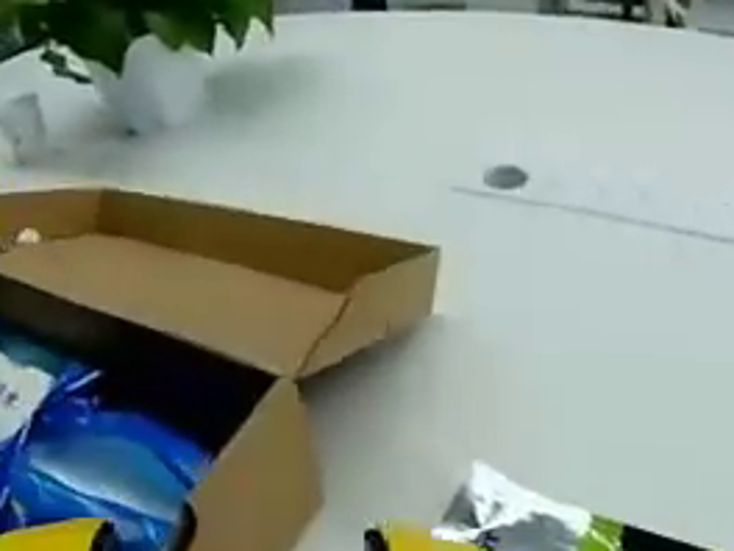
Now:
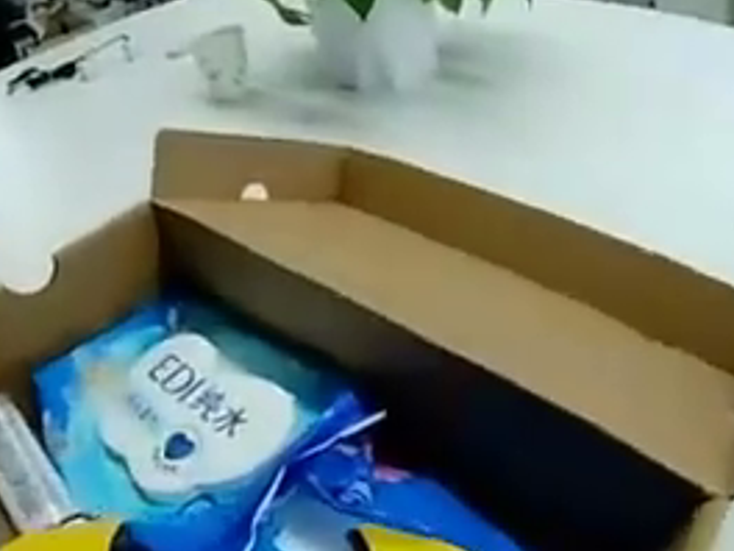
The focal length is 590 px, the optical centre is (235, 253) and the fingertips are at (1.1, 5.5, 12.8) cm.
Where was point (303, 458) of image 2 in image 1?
[43, 408]
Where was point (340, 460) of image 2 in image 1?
[74, 408]
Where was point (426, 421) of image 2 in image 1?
[134, 376]
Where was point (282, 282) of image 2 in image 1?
[40, 300]
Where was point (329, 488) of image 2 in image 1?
[62, 425]
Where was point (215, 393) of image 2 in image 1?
[1, 384]
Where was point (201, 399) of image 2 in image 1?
out of view
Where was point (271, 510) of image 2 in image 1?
[25, 444]
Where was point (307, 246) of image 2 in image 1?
[59, 271]
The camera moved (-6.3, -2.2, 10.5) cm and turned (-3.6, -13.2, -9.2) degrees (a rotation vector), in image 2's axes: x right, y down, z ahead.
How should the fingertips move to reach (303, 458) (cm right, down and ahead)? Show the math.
In image 1: (43, 408)
Lens distortion: too large to triangulate
Depth by eye ~ 19.3 cm
Right of the camera ~ 2.3 cm
Down from the camera ~ 7.0 cm
Offset = (right, down, depth) - fingertips = (2.3, 7.0, 19.3) - (1.1, 5.5, 12.8) = (1.2, 1.5, 6.5) cm
Between the fingers? no
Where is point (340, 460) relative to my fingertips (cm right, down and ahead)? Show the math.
In image 1: (74, 408)
Lens distortion: too large to triangulate
Depth by eye ~ 19.2 cm
Right of the camera ~ 3.6 cm
Down from the camera ~ 7.1 cm
Offset = (right, down, depth) - fingertips = (3.6, 7.1, 19.2) - (1.1, 5.5, 12.8) = (2.5, 1.6, 6.4) cm
Between the fingers? no
